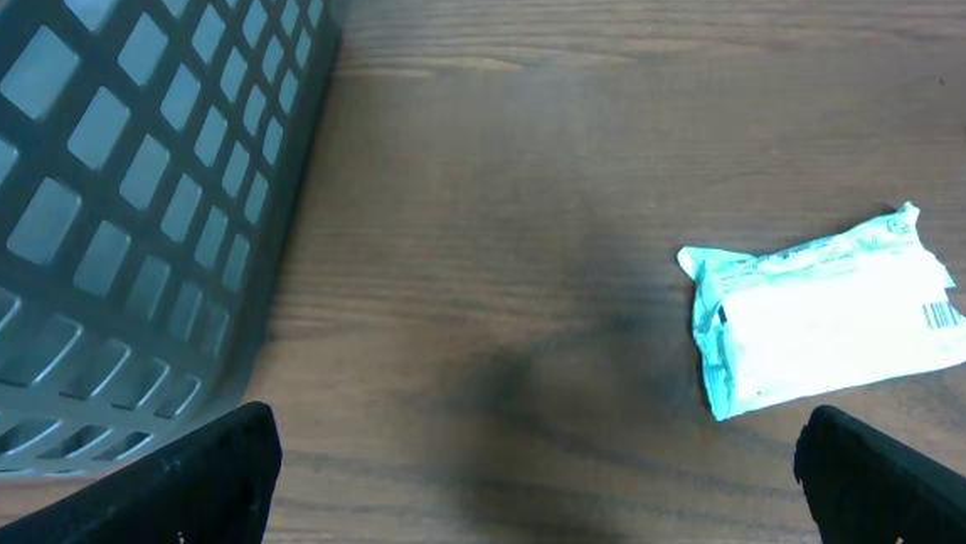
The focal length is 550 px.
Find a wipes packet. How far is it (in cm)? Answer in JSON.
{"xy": [833, 317], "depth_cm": 23.8}
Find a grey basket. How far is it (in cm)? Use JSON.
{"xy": [145, 191], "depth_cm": 19.1}
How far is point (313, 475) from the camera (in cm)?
25.1
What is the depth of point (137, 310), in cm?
18.9
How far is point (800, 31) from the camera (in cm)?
35.6
